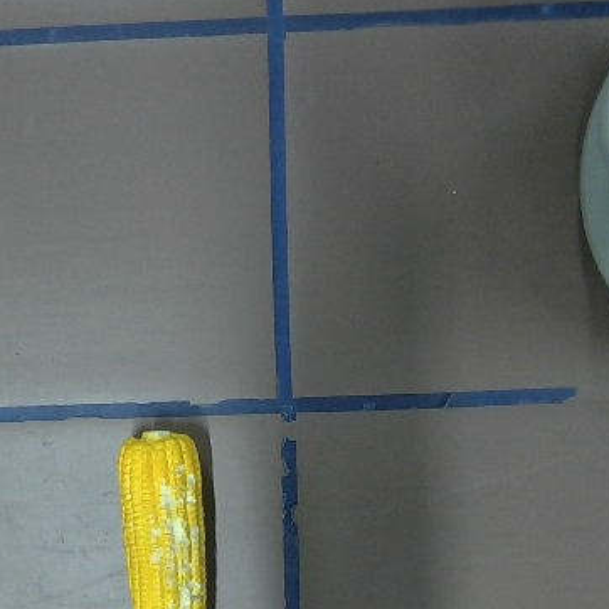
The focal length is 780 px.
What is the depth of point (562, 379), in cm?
50.0
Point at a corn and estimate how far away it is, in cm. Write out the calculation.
Pixel: (160, 475)
Endpoints: (127, 576), (206, 571)
Size in the image = sqrt((206 - 127)**2 + (576 - 571)**2) = 79 px
Actual size ~ 4.9 cm
Distance = focal length * actual size / size in the image = 780 * 4.9 / 79 = 48.4 cm
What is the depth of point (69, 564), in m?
0.524
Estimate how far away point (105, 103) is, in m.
0.495
